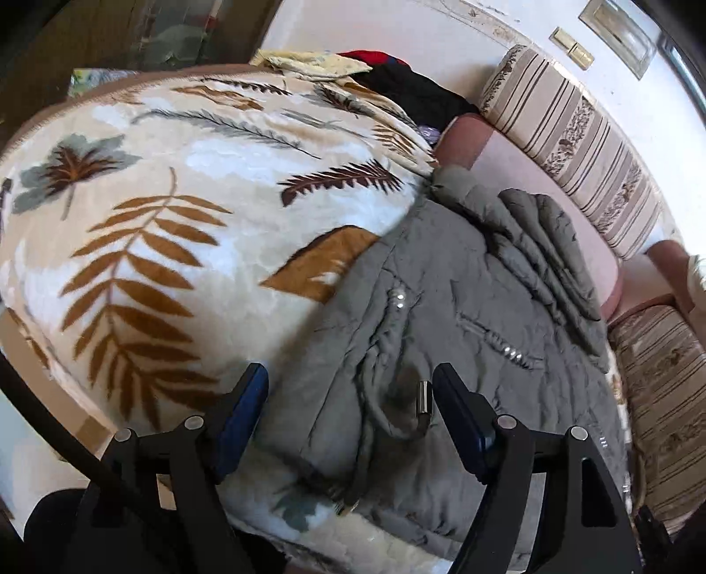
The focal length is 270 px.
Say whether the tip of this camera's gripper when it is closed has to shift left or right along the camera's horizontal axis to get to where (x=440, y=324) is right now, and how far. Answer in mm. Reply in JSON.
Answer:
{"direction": "right", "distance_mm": 59}

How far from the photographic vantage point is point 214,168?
20.2cm

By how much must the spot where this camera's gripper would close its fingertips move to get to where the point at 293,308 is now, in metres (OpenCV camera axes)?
(-0.034, -0.027, 0.026)

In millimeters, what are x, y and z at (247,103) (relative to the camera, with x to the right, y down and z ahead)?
(-167, -306, 332)

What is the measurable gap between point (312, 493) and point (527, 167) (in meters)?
0.811

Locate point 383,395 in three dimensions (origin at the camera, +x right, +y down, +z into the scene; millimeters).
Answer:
(15, 47, 122)

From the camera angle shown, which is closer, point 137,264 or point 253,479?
point 253,479

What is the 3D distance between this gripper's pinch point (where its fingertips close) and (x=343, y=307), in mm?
32

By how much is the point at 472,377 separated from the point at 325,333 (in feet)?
0.331

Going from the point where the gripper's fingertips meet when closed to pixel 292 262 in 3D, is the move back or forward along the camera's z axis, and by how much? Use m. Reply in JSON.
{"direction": "forward", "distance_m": 0.045}

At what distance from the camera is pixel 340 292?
0.155m

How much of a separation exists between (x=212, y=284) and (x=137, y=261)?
53mm

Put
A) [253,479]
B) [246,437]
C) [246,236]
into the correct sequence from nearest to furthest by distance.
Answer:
[246,437], [253,479], [246,236]

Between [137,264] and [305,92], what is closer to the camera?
[137,264]

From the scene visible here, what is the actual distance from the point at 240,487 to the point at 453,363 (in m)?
0.138

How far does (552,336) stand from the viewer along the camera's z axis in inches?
11.21

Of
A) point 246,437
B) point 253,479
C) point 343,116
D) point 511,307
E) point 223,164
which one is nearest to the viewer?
point 246,437

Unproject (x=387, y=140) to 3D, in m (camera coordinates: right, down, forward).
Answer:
(0.076, -0.324, 0.499)

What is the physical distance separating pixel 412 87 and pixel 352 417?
0.866 meters

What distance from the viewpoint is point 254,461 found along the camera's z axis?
106 mm

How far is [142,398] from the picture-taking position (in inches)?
3.88

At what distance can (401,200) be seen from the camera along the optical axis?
1.074 feet

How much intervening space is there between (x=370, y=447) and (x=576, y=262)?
434mm

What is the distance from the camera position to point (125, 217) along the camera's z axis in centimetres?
13.3

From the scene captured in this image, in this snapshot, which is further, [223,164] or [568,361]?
[568,361]

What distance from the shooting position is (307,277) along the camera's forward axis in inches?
6.80

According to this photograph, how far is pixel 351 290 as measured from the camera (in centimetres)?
15.4
